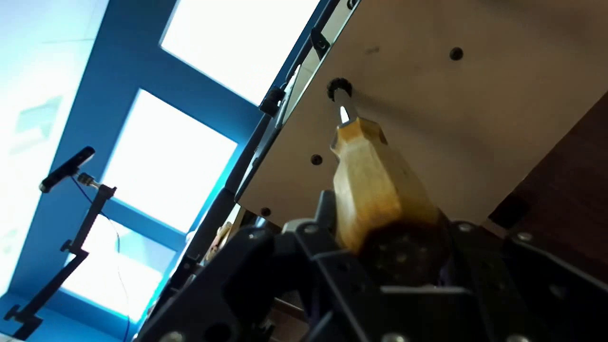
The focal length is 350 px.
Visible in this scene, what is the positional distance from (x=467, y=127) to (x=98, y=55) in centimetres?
440.5

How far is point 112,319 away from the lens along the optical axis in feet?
16.937

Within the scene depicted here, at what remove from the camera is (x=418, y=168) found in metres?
0.449

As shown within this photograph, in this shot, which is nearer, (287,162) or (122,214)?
(287,162)

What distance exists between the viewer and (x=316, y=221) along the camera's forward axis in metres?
0.133

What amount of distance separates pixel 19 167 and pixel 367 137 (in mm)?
4668

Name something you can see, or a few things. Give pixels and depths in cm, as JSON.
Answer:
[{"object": "handle", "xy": [373, 175], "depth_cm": 13.3}]

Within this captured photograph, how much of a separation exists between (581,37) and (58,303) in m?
6.392

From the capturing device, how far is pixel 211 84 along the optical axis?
3.988m

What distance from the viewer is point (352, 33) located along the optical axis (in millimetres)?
385

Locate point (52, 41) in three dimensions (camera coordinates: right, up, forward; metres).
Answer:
(-2.296, 1.181, 3.154)

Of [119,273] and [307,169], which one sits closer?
[307,169]

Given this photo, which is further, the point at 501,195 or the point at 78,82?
the point at 78,82

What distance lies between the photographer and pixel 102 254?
4786 mm

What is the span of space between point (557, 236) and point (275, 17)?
3.409m

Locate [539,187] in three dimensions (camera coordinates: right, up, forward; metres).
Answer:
(0.822, -0.055, 1.235)

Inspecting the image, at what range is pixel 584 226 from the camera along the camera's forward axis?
1019mm

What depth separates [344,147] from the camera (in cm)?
17.7
